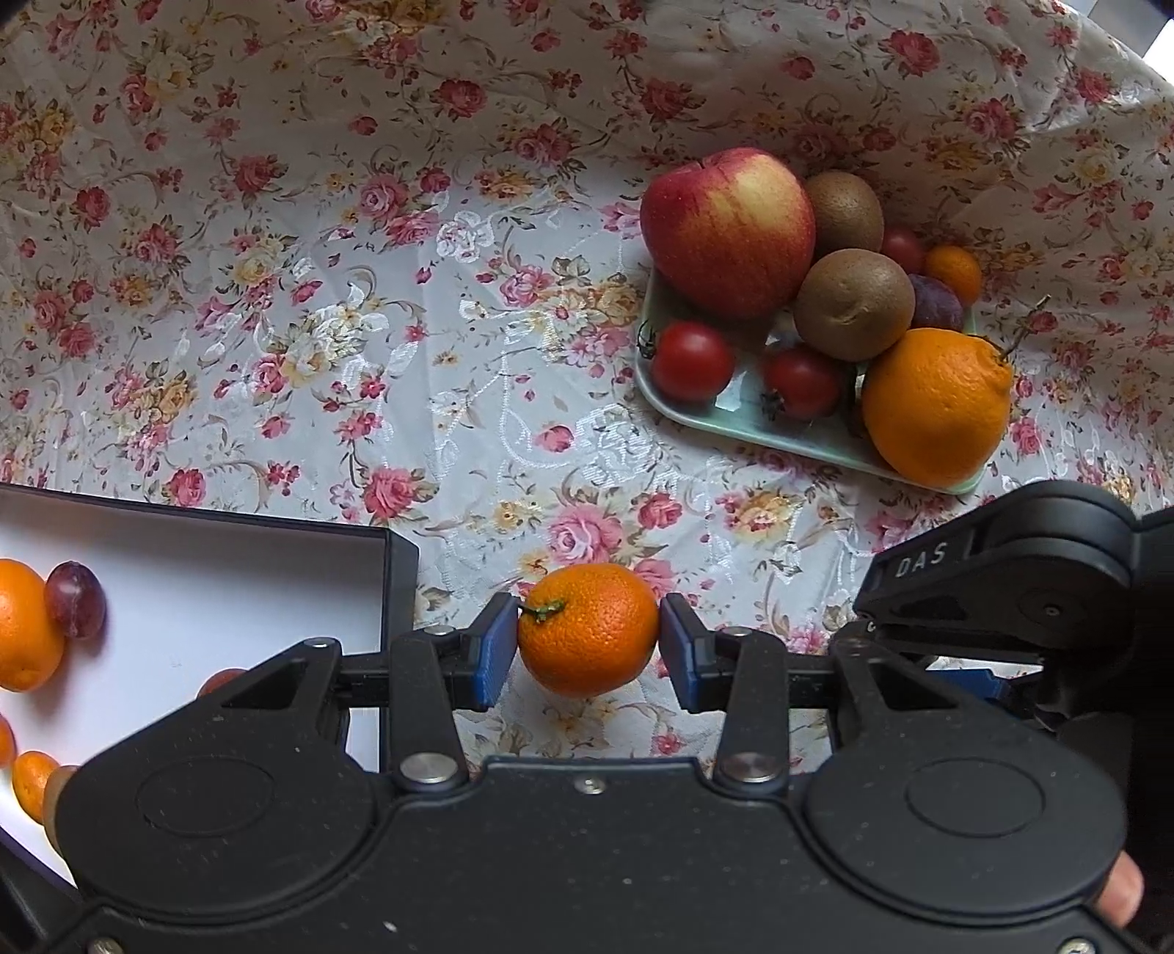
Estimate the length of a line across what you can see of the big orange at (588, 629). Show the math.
True size ≈ 3.5 cm
Opposite edges: (588, 564), (588, 696)
Apparent size = 696 - 564 = 132 px
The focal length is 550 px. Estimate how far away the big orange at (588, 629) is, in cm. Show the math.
Distance from the camera = focal length × true size / apparent size = 550 × 3.5 / 132 = 14.6 cm
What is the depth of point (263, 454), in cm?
21.2
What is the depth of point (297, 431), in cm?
21.6
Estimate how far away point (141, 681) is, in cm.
17.3
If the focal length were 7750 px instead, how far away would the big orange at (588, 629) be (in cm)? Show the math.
Distance from the camera = focal length × true size / apparent size = 7750 × 3.5 / 132 = 205.5 cm
